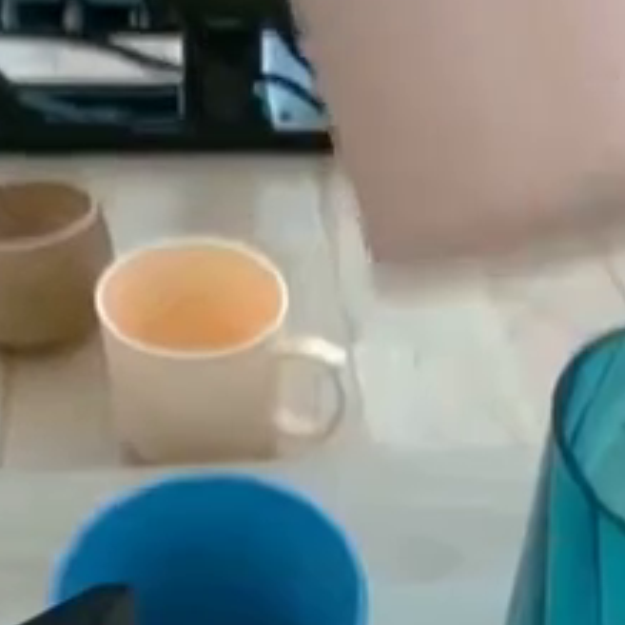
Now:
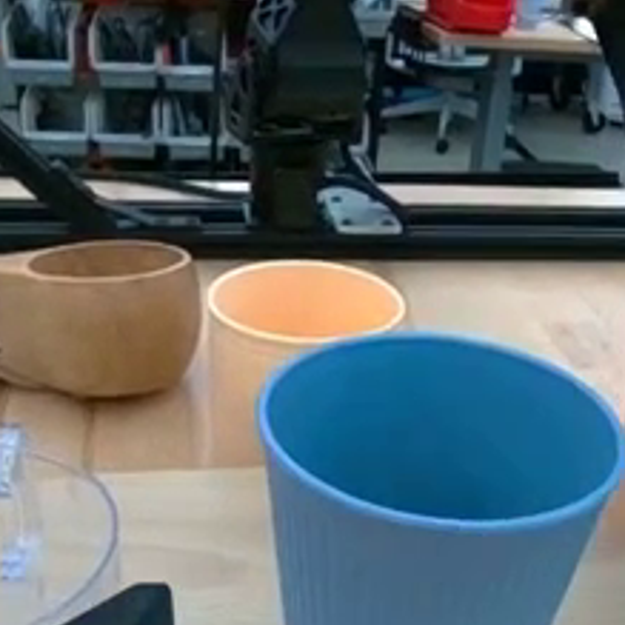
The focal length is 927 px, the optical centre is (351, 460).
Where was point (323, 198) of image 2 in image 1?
[260, 92]
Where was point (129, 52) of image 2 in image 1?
out of view
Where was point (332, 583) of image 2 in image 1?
out of view
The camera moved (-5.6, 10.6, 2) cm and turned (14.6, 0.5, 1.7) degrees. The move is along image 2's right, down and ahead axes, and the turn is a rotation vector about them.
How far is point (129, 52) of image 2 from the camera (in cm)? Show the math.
In image 1: out of view, so can't triangulate
Estimated depth ≈ 203.5 cm
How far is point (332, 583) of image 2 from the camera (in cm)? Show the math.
In image 1: out of view, so can't triangulate
Estimated depth ≈ 19.5 cm
